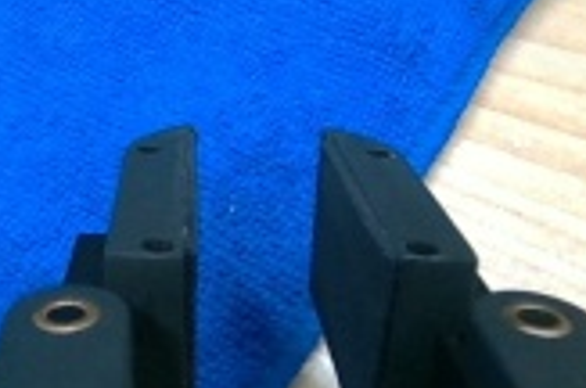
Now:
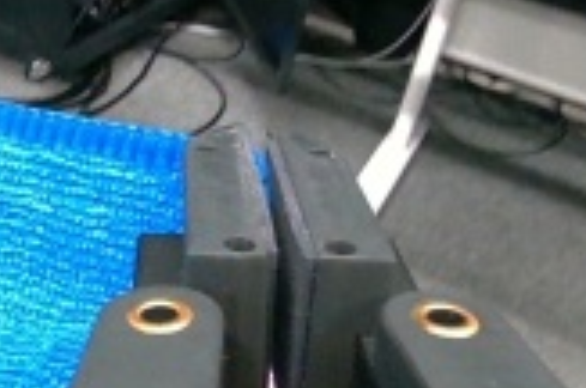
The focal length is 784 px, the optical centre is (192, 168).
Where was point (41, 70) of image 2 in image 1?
out of view
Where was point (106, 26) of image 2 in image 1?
out of view
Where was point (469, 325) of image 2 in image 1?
on the gripper
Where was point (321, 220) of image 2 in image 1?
on the gripper
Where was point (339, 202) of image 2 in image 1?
on the gripper
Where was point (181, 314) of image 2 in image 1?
on the gripper
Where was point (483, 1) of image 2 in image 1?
out of view
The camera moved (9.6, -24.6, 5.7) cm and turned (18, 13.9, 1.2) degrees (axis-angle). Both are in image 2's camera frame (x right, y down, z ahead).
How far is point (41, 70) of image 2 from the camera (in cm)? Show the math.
In image 1: out of view, so can't triangulate
Depth by eye: about 168.7 cm
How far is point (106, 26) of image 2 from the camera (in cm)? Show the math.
In image 1: out of view, so can't triangulate
Depth by eye: about 170.2 cm
